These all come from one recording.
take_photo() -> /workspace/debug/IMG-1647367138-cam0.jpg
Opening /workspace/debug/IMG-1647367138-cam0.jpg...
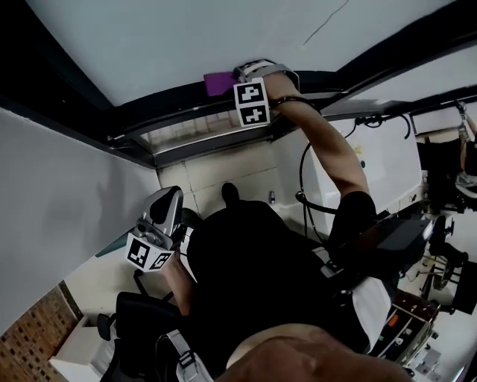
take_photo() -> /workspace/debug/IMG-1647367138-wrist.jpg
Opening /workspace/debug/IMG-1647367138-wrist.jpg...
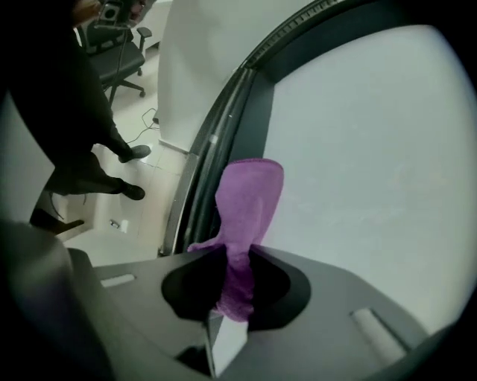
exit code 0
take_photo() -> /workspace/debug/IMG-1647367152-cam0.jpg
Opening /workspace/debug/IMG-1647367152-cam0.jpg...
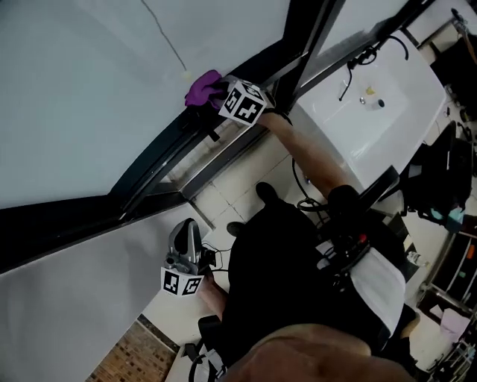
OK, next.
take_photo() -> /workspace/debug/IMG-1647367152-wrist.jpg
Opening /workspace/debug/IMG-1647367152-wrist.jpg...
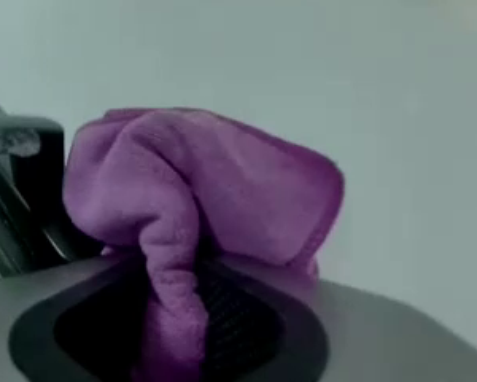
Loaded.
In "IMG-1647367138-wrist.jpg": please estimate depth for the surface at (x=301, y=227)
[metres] About 0.110 m.
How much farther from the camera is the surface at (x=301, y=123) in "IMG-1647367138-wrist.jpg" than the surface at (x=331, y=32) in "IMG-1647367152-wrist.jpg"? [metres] 0.053 m.
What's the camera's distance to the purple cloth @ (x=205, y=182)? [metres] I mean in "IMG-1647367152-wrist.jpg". About 0.097 m.
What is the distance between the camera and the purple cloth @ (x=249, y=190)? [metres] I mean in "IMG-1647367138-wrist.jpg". About 0.103 m.
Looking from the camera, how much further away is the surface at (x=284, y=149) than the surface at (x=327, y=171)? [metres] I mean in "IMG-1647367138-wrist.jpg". About 0.054 m.
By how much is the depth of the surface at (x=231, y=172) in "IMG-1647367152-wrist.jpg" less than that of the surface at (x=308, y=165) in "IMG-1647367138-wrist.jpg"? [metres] 0.023 m.
